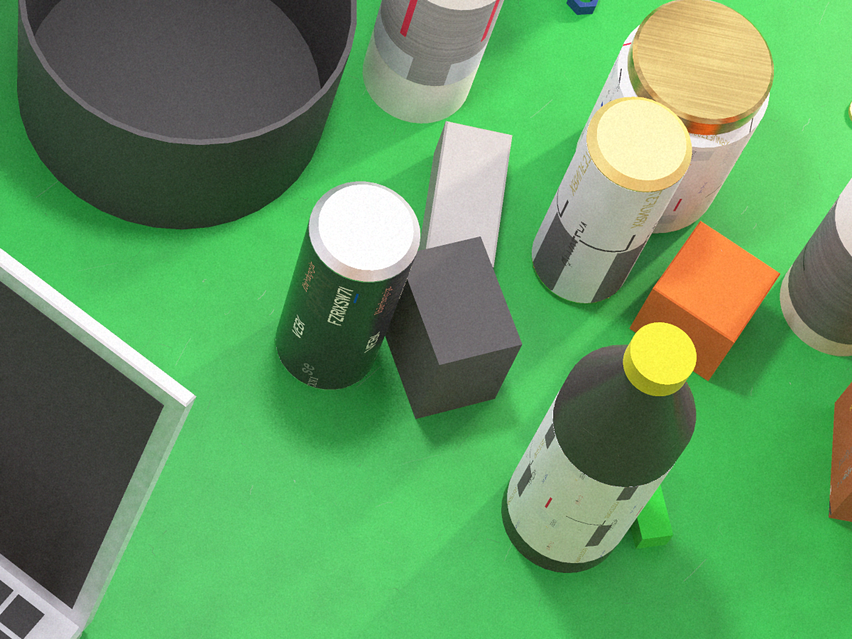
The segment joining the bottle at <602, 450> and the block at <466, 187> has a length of 0.2 m.
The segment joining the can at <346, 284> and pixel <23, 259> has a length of 0.2 m.
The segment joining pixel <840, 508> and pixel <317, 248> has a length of 0.3 m.
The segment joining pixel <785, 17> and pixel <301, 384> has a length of 0.4 m.
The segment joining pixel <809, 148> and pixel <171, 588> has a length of 0.4 m.
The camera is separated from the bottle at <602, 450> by 1.1 m.
